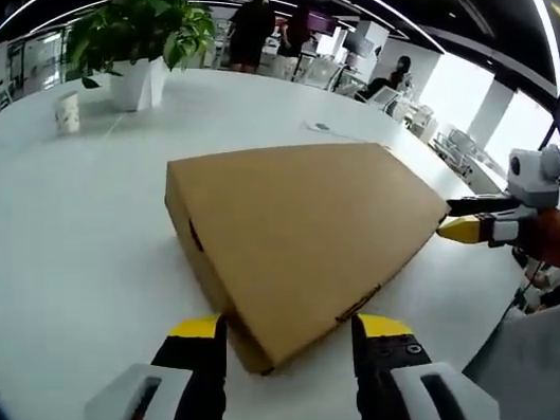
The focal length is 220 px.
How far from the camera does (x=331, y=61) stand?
235.9 cm

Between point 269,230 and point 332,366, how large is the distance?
139mm

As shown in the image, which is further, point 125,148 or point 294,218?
point 125,148

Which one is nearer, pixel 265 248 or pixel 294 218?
pixel 265 248

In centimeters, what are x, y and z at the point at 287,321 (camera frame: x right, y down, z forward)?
(0.3, 5.1, 9.5)

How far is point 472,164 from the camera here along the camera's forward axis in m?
1.700

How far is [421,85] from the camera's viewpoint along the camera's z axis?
4225 millimetres

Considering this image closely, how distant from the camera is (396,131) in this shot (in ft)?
2.796

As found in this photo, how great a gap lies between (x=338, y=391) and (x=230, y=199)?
18.1 cm

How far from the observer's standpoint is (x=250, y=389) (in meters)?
0.131

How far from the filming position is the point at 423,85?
4.178m

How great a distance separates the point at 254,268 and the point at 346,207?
89mm

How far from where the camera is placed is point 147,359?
12.5 centimetres

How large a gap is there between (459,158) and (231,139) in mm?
4269

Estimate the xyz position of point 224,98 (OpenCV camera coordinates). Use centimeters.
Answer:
(-15.5, -30.7, 55.3)

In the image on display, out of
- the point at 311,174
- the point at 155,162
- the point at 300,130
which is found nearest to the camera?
the point at 311,174

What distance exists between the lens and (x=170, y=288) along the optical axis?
17.6cm

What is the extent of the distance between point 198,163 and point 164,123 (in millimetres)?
320

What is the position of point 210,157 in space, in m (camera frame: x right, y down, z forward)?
(-0.054, -0.041, 0.163)

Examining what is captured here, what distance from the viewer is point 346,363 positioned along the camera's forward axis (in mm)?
162

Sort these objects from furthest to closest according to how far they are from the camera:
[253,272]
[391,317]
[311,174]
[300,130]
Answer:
[300,130] > [391,317] > [311,174] > [253,272]

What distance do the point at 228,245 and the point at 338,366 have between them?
0.491ft

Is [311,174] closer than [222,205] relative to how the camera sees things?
No
